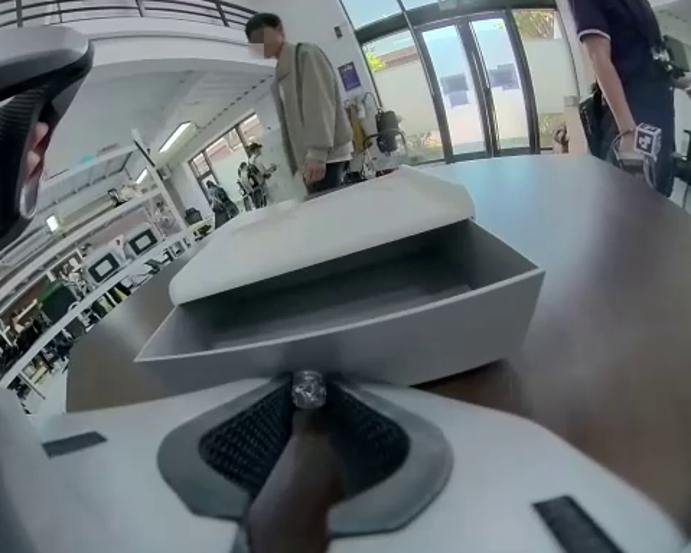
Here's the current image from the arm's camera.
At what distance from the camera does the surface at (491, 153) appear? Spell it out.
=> ten feet
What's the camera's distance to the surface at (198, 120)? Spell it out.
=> ten feet
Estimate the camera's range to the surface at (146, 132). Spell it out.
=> seven feet
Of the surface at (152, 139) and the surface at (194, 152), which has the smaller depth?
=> the surface at (152, 139)
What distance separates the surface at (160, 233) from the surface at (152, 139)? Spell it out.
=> nine feet
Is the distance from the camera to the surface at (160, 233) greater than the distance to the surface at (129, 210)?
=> yes
